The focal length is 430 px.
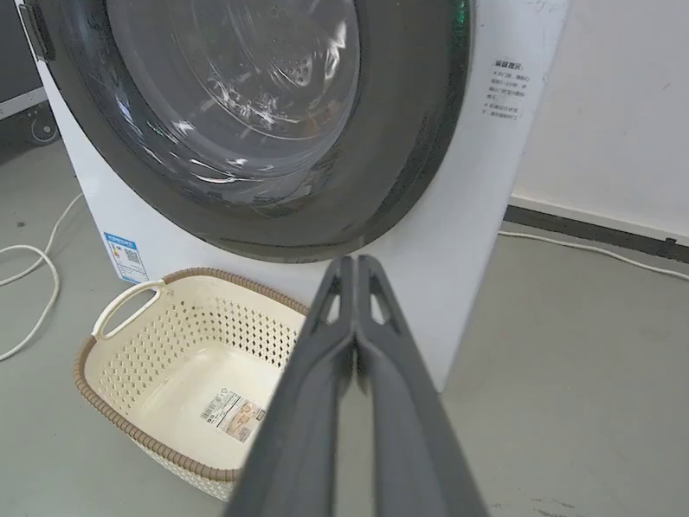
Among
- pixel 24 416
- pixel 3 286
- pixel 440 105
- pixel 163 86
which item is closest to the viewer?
pixel 440 105

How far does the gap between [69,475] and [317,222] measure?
473 mm

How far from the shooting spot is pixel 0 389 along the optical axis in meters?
0.643

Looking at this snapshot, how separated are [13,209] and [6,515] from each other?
0.768 m

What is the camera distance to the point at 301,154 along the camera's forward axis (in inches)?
19.17

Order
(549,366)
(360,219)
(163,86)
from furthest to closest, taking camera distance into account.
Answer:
(549,366) > (163,86) > (360,219)

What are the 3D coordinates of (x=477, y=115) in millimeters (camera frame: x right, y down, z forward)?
(117, -125, 367)

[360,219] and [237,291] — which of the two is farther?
[237,291]

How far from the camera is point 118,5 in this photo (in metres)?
0.455

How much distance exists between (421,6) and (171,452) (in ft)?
1.518

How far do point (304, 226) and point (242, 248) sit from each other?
0.104 metres

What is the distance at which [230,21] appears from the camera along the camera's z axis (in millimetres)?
440

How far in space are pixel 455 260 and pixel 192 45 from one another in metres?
0.385

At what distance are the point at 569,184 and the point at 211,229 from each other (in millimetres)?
766

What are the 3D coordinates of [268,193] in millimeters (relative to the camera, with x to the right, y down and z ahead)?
(-86, -74, 482)

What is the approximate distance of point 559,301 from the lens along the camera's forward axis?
827 millimetres

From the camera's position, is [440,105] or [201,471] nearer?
[440,105]

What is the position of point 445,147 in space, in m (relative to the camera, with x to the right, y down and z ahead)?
(0.083, -0.091, 0.347)

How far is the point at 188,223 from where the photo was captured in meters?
0.544

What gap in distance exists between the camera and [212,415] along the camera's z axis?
2.031 ft

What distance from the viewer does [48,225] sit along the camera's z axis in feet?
3.150

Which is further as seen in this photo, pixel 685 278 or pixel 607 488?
pixel 685 278

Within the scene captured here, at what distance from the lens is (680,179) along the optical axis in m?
0.815
